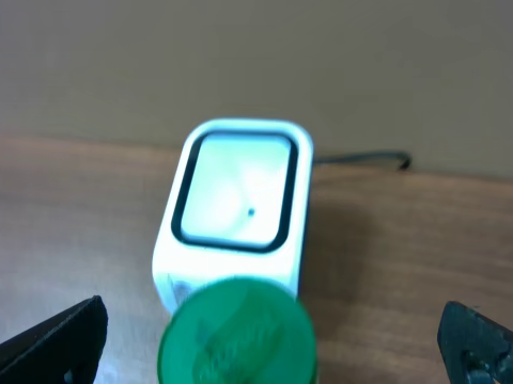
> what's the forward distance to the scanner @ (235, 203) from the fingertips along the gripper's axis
Roughly 11.9 centimetres.
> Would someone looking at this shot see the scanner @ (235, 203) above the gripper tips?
Yes.
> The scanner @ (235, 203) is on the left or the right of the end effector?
From what I can see, left.
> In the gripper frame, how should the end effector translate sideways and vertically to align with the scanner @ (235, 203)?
Shift 2.3 centimetres left and 2.4 centimetres down.
